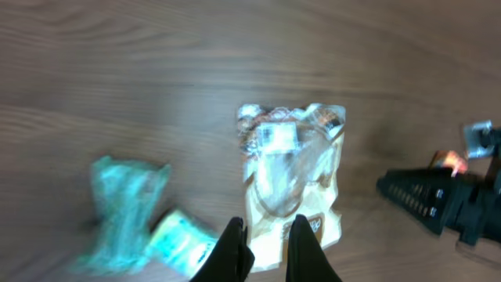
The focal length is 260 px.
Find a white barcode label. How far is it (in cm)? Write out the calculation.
Location: (277, 133)
Endpoints: (257, 137), (297, 137)
Size in the image = 297 - 257 = 40 px
Physical size: about 5.5 cm
Distance = focal length * physical size / size in the image = 260 * 5.5 / 40 = 35.8 cm
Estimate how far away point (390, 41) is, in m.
0.430
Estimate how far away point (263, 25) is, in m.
0.358
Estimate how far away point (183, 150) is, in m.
0.332
